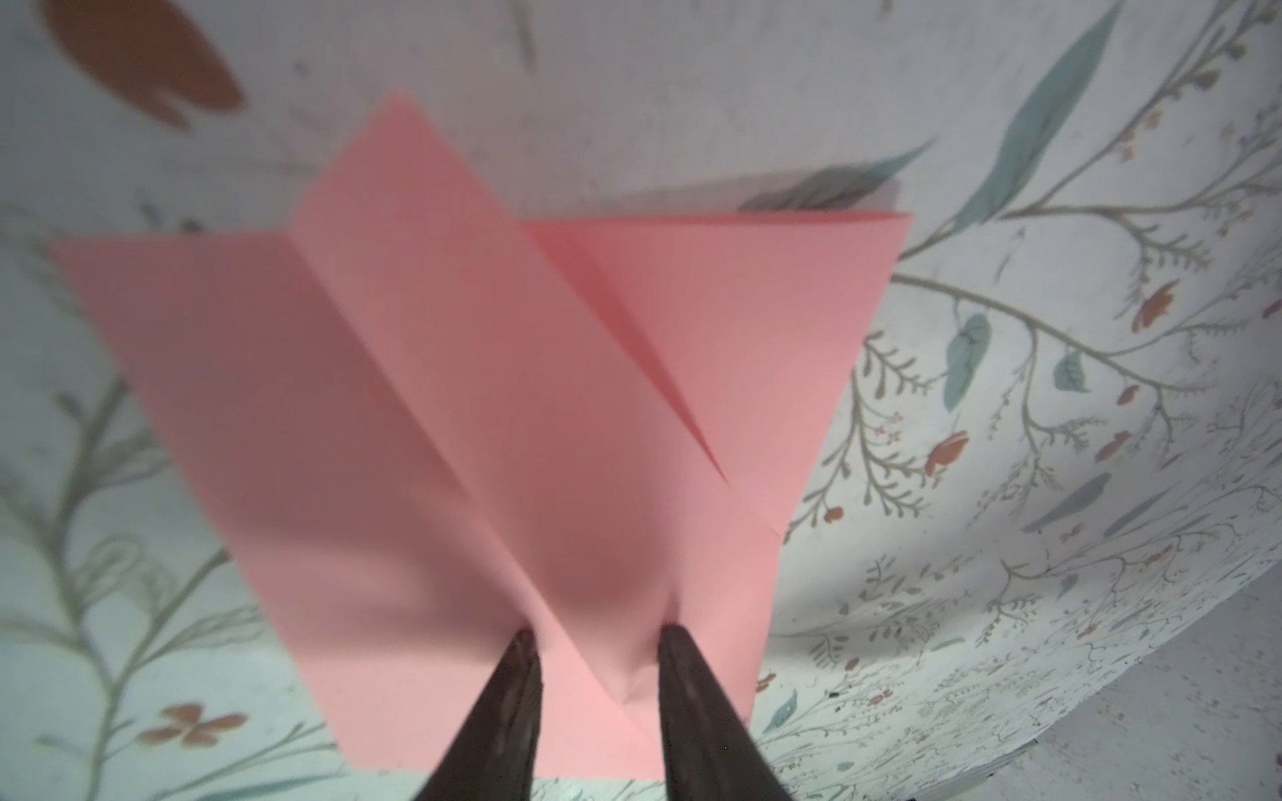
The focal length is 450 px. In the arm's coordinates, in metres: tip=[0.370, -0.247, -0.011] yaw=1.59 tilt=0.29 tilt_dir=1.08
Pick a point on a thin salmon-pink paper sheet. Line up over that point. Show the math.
Thin salmon-pink paper sheet: pixel (531, 482)
Where the gripper would land: (599, 655)
Offset right in the picture ≈ -0.010 m
Offset up in the picture ≈ 0.046 m
Picture right, in the arm's axes = (cos(yaw), sin(yaw)) = (cos(1.59), sin(1.59)) = (-0.019, 1.000)
Picture up, in the arm's axes = (-sin(yaw), cos(yaw)) = (-1.000, -0.019)
Move = offset right × picture right + offset up × picture up = -0.010 × (-0.019, 1.000) + 0.046 × (-1.000, -0.019) = (-0.046, -0.011) m
Target = tip + move = (0.370, -0.247) + (-0.046, -0.011) = (0.324, -0.258) m
Length of the move = √((-0.046)² + (-0.011)²) = 0.047 m
Already lined up (within 0.02 m)? 0.047 ≥ 0.02, so no
